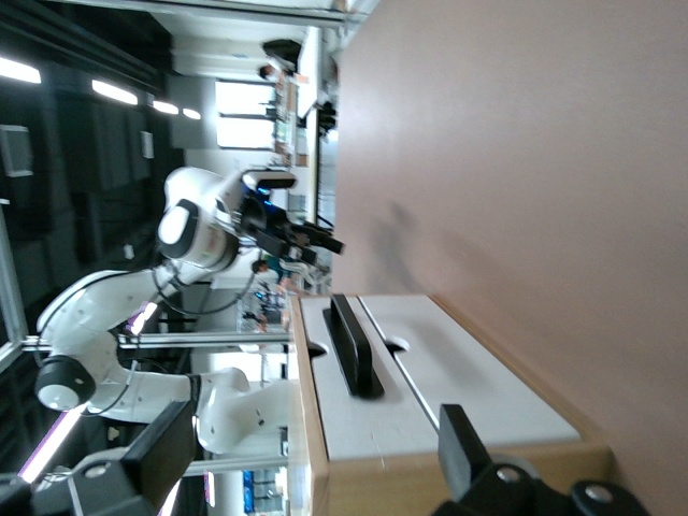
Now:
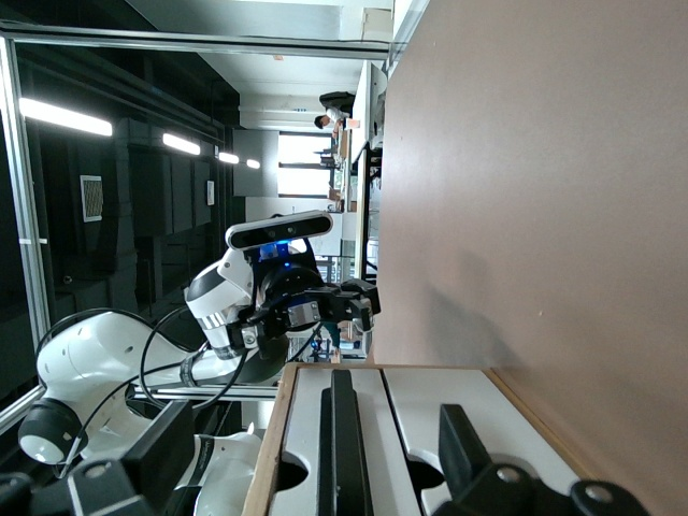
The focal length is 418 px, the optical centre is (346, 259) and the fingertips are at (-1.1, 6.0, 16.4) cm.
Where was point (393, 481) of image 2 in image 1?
[379, 353]
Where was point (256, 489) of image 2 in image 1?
[300, 358]
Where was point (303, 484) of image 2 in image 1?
[327, 355]
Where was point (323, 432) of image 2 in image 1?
[330, 331]
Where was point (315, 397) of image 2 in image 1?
[318, 313]
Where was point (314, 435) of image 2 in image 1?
[324, 333]
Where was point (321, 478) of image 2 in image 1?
[339, 351]
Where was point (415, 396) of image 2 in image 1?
[384, 311]
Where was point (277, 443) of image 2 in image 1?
[304, 337]
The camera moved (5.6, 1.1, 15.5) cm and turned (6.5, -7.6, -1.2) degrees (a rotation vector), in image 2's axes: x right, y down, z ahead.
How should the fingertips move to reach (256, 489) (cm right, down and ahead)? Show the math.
Match in image 1: (300, 358)
Lens distortion: small
Without the rotation = (300, 358) rotated by (-6.5, 7.6, 1.2) degrees = (352, 409)
Shift in x = 352 - 256 = 96 px
Pixels from centre = 352 - 346 = 6 px
Depth = (focal length · move right - pixels from centre · move ahead) / shift = (418 · 5.6 - 6 · 15.5) / 96 = (2340.8 - 93) / 96 = 2247.8 / 96 = 23.4 cm
Right of the camera = (x - centre x) · depth / focal length = (256 - 346) · 23.4 / 418 = -5.0 cm
Down from the camera = (y - centre y) · depth / focal length = (489 - 259) · 23.4 / 418 = 12.9 cm
From the fingertips = (right, down, depth) - fingertips = (-5.0, 12.9, 23.4) - (-1.1, 6.0, 16.4) = (-3.9, 6.9, 7.0) cm
Between the fingers? no
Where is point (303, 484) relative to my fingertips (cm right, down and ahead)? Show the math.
Match in image 1: (327, 355)
Lens distortion: small
Without the rotation = (327, 355) rotated by (-6.5, 7.6, 1.2) degrees = (380, 407)
Shift in x = 380 - 303 = 77 px
Pixels from centre = 380 - 346 = 34 px
Depth = (focal length · move right - pixels from centre · move ahead) / shift = (418 · 5.6 - 34 · 15.5) / 77 = (2340.8 - 527) / 77 = 1813.8 / 77 = 23.6 cm
Right of the camera ≈ -2.4 cm
Down from the camera ≈ 12.9 cm
From the fingertips = (right, down, depth) - fingertips = (-2.4, 12.9, 23.6) - (-1.1, 6.0, 16.4) = (-1.3, 6.9, 7.2) cm
Between the fingers? no
